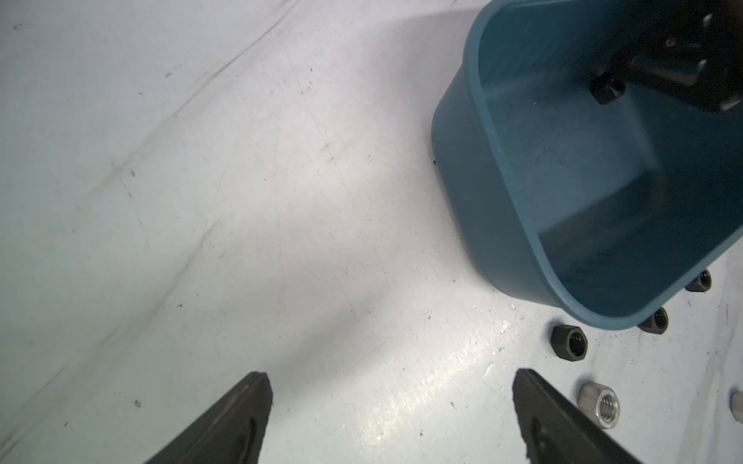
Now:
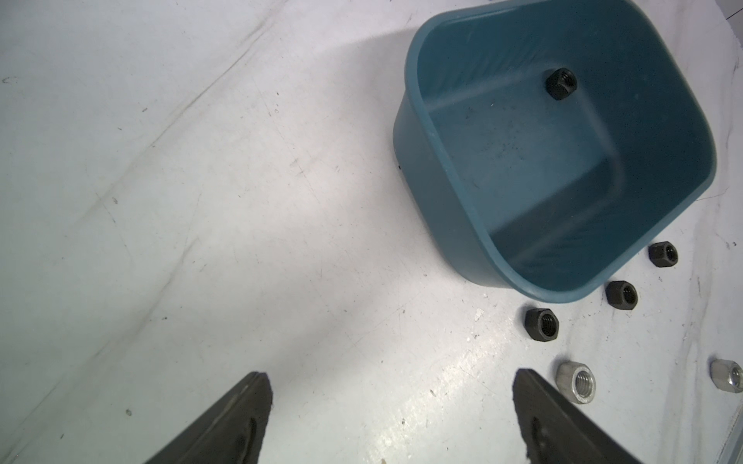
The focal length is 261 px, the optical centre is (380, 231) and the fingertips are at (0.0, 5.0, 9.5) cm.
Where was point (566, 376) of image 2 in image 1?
[590, 399]
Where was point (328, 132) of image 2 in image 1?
[362, 118]
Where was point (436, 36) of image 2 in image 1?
[498, 19]
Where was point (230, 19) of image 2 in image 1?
out of view
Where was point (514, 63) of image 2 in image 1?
[562, 60]
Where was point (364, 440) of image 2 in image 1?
[381, 450]
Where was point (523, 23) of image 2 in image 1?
[584, 15]
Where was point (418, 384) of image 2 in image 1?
[439, 395]
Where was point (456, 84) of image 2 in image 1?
[502, 77]
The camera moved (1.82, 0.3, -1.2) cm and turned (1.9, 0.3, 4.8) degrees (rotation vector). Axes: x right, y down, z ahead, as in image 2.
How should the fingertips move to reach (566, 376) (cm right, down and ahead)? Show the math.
In image 1: (590, 399)
Lens distortion: small
Without the rotation = (590, 399) rotated by (-1.9, -0.3, -4.8) degrees = (606, 392)
Disparity in x = 606 - 566 = 40 px
Pixels from centre = 606 - 380 = 226 px
Depth = (focal length * move right - pixels from centre * move ahead) / disparity = (261 * 1.82 - 226 * (-1.2)) / 40 = (475.02 - (-271.2)) / 40 = 746.22 / 40 = 18.7 cm
Right of the camera: about 13.4 cm
Down from the camera: about 9.8 cm
Offset = (right, down, depth) - fingertips = (13.4, 9.8, 18.7) - (0.0, 5.0, 9.5) = (13.4, 4.8, 9.2) cm
Is that point where the fingertips would close? no
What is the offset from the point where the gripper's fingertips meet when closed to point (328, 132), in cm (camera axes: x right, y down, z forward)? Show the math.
In image 1: (362, 118)
Lens distortion: small
Without the rotation = (362, 118) rotated by (-1.9, -0.3, -4.8) degrees = (352, 130)
Disparity in x = 352 - 328 = 24 px
Pixels from centre = 352 - 380 = -28 px
Depth = (focal length * move right - pixels from centre * move ahead) / disparity = (261 * 1.82 - (-28) * (-1.2)) / 24 = (475.02 - 33.6) / 24 = 441.42 / 24 = 18.4 cm
Right of the camera: about -3.7 cm
Down from the camera: about -6.6 cm
Offset = (right, down, depth) - fingertips = (-3.7, -6.6, 18.4) - (0.0, 5.0, 9.5) = (-3.7, -11.6, 8.9) cm
Is that point where the fingertips would close? no
